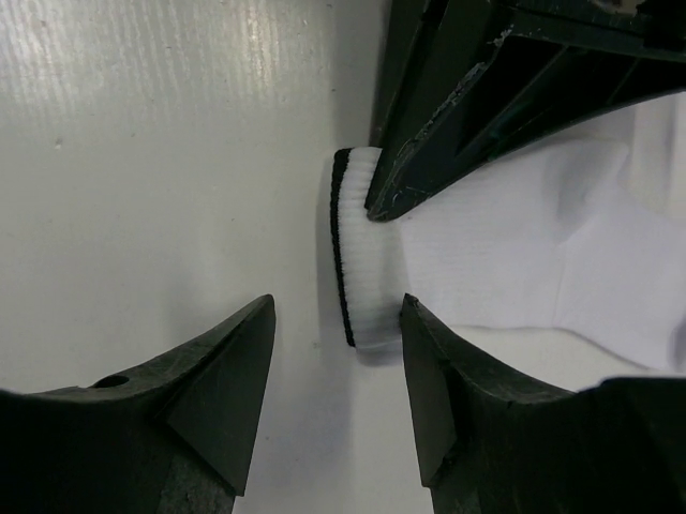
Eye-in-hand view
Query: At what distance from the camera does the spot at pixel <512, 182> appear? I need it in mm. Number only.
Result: 198
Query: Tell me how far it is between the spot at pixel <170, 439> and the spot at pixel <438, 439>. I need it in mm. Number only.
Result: 50
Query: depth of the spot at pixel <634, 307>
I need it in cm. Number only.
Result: 24.5
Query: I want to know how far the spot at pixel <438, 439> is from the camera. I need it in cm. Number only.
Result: 8.4
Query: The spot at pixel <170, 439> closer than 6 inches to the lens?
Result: Yes.
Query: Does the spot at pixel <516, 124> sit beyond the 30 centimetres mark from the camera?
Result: No.
